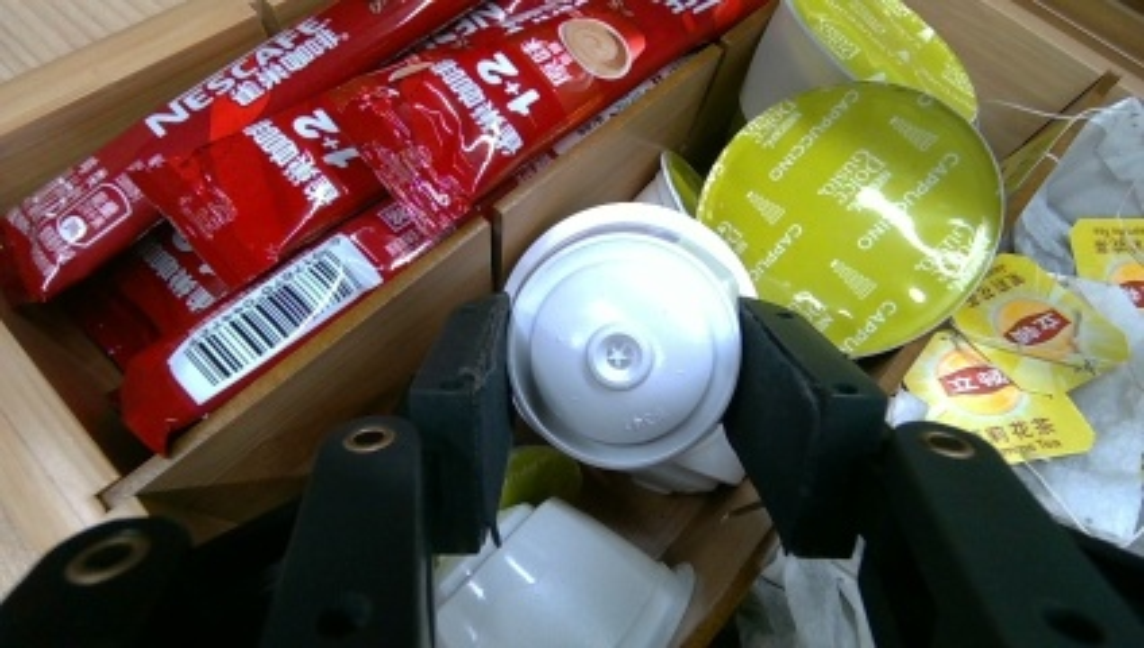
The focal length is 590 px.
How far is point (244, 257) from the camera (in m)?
0.10
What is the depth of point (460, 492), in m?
0.07
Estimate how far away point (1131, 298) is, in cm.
13.7
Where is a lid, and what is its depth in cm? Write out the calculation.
Position in the image: (624, 287)
Edges: (599, 465), (642, 207)
Span in pixels = sqrt((642 - 599)**2 + (465 - 207)**2) = 262 px
Physical span ~ 4.3 cm
Distance = focal length * physical span / span in pixels = 590 * 4.3 / 262 = 9.7 cm
